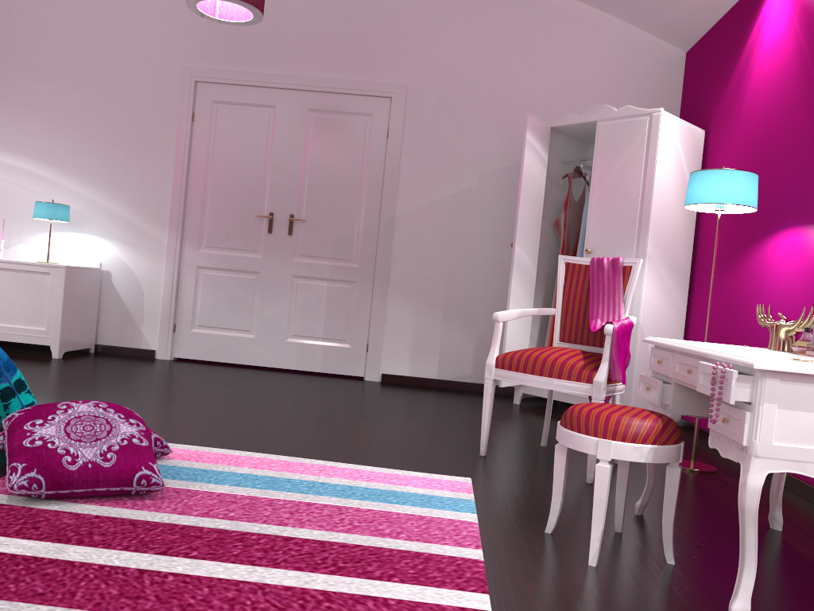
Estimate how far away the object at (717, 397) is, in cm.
164.5
